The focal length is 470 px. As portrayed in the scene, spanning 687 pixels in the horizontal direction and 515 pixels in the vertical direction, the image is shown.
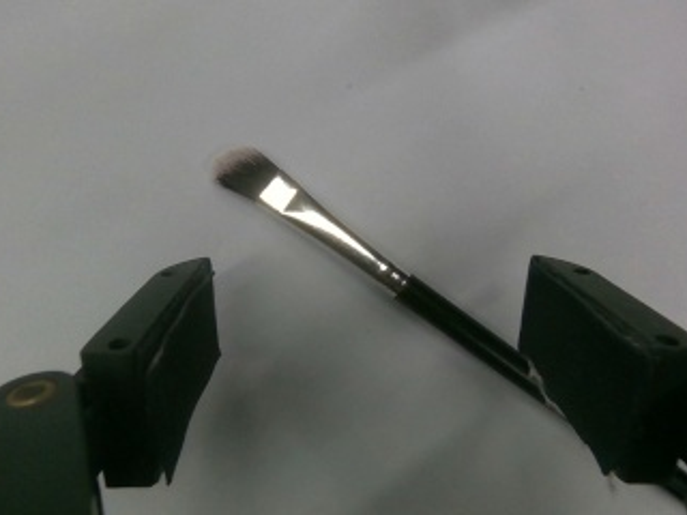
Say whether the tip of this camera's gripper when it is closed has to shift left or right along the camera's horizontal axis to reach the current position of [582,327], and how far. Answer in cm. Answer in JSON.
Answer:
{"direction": "right", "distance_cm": 3.3}

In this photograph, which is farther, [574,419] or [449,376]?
[449,376]

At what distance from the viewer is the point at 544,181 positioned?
0.123m

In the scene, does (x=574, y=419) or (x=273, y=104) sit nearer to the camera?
(x=574, y=419)

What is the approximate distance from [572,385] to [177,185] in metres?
0.095

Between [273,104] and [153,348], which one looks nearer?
[153,348]

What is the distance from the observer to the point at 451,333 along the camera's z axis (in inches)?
4.64

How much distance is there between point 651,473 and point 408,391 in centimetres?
5.5

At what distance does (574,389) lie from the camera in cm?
8.1

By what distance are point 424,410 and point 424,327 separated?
2.1 centimetres

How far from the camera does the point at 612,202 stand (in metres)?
0.125

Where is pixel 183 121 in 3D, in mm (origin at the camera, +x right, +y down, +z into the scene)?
(-40, -34, 113)

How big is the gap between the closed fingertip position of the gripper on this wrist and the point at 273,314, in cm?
2.4

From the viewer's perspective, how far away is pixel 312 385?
0.375 ft

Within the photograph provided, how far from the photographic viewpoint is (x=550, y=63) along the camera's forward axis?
12.5cm

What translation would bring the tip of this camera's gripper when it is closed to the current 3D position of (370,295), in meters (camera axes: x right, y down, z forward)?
(0.001, 0.003, 0.004)

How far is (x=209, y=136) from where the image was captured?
114mm

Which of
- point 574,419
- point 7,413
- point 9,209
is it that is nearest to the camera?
point 7,413

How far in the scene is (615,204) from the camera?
12.5 cm

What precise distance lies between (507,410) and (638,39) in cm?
10.5

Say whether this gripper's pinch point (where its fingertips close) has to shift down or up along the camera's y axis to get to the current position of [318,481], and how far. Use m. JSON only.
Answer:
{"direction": "down", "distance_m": 0.049}

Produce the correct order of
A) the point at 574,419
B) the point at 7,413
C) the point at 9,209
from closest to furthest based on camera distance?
the point at 7,413 < the point at 574,419 < the point at 9,209

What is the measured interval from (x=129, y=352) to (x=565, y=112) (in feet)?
0.393

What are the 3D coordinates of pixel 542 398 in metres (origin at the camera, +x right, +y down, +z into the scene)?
(0.050, 0.036, 0.119)

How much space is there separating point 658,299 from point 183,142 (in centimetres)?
12.9

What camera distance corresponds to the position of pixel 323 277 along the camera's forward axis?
116mm

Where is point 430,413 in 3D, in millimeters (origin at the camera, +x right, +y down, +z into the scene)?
(22, 39, 117)
